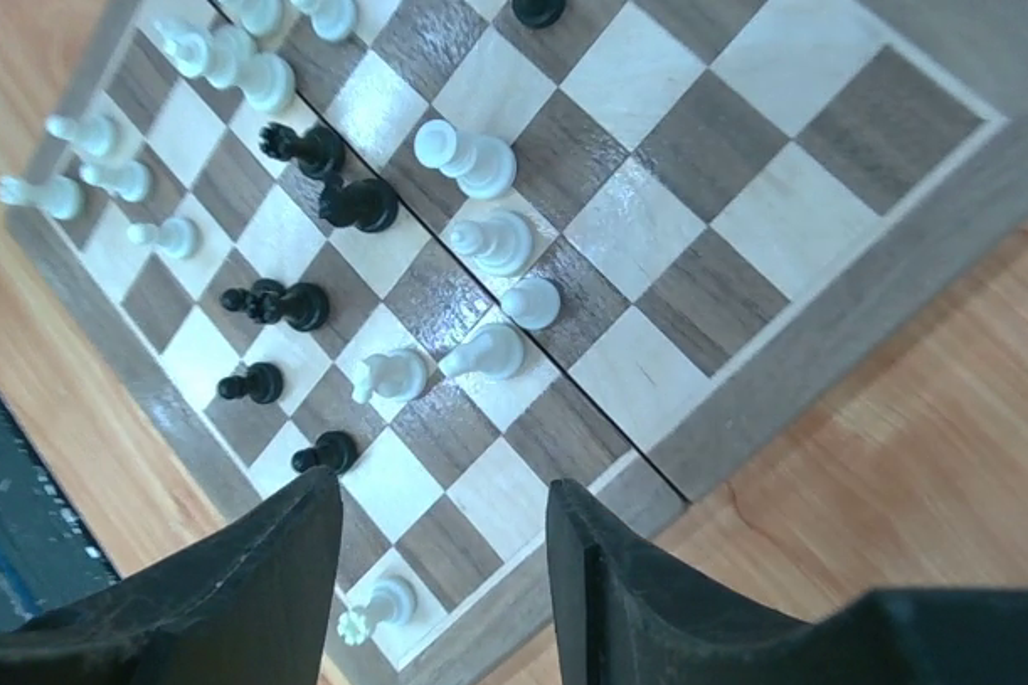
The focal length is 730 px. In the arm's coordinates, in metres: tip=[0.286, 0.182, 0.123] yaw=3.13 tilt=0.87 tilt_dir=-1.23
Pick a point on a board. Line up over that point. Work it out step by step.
Board: at (751, 138)
Spot straight below the gripper: (556, 437)
Error right in the picture: about 0.056 m
Error up in the picture: about 0.084 m
Picture right, in the arm's axes = (cos(yaw), sin(yaw)) = (cos(3.13), sin(3.13)) = (-1.000, 0.012)
Picture up, in the arm's axes = (-sin(yaw), cos(yaw)) = (-0.012, -1.000)
Move = error right * picture right + error up * picture up = 0.056 * (-1.000, 0.012) + 0.084 * (-0.012, -1.000) = (-0.057, -0.083) m
Target = tip + move = (0.286, 0.182) + (-0.057, -0.083) = (0.229, 0.099) m
Distance to move = sqrt((-0.057)^2 + (-0.083)^2) = 0.101 m
Lined up before the move (within 0.02 m)? 0.101 >= 0.02, so no
